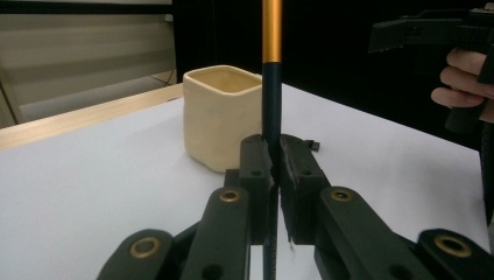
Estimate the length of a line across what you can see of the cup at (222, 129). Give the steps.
Physical span ≈ 13.9 cm
Edges: (222, 65), (222, 172)
Span in pixels = 172 - 65 = 107 px
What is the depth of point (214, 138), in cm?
28.7
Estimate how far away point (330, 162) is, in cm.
37.1
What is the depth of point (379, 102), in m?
0.81
